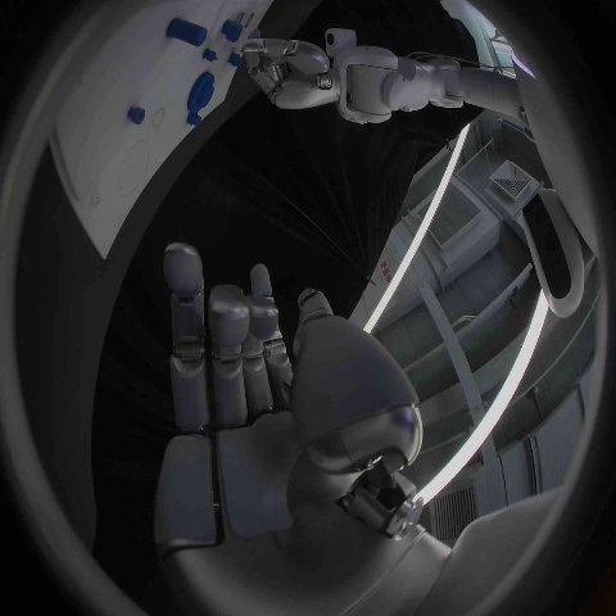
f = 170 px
i need the depth for pixel (172, 150)
Give it in m. Return JSON.
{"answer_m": 0.20}

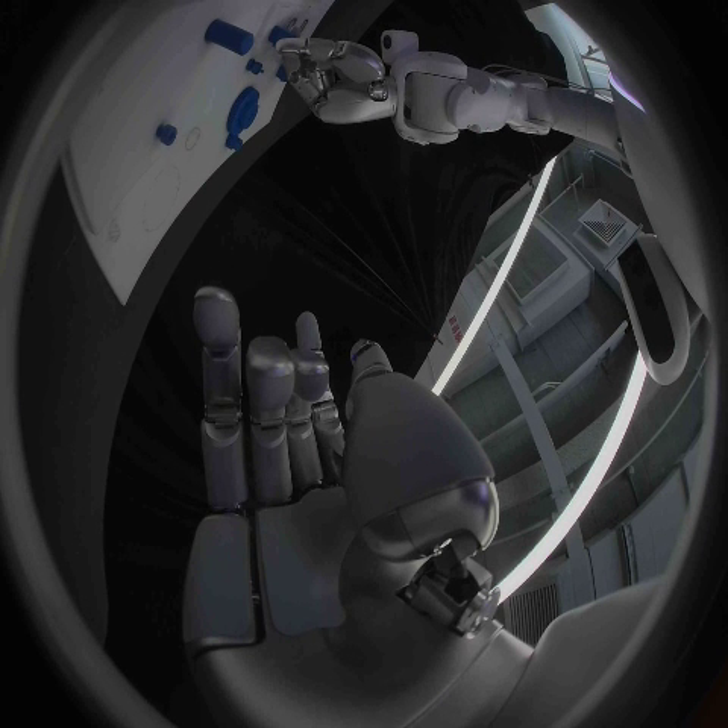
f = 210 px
i need the depth for pixel (484, 346)
Give it in m. Return JSON.
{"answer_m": 2.03}

